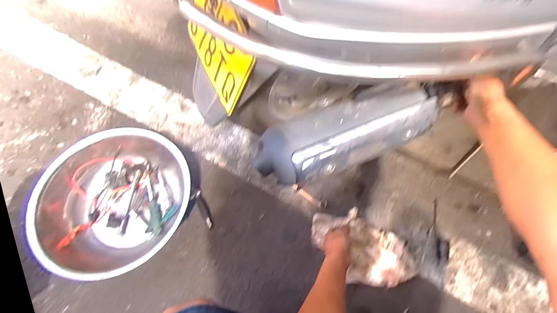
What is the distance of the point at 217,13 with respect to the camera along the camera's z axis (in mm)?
420

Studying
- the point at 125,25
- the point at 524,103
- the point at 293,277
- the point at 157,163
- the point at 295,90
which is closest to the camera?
the point at 295,90

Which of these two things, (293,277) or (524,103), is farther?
(524,103)

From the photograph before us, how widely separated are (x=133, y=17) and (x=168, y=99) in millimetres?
453

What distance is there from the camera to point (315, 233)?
2.460 ft

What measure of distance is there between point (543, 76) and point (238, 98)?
50.6 cm

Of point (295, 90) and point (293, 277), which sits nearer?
point (295, 90)

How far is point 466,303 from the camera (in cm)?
68.5

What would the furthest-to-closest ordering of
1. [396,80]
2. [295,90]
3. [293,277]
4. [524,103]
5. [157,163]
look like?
[524,103]
[157,163]
[293,277]
[295,90]
[396,80]

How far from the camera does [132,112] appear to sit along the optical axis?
852 millimetres

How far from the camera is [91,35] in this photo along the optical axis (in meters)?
0.959

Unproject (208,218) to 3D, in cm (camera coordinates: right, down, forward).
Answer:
(-19.3, 17.2, 75.5)

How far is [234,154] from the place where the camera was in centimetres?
84.1

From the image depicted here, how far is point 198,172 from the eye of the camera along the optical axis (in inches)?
32.34

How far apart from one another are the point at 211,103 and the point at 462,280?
75.7 cm

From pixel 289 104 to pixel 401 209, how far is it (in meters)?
0.439

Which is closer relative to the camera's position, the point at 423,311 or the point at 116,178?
the point at 423,311

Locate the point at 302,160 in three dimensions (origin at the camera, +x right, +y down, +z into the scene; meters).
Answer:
(0.039, 0.007, 0.447)

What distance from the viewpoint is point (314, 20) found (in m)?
0.267

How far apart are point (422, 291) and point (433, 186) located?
0.985 feet

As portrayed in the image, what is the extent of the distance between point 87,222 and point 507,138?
37.03 inches

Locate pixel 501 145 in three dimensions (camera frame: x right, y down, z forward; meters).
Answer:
(0.312, -0.015, 0.384)

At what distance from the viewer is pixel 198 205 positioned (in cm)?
77.2
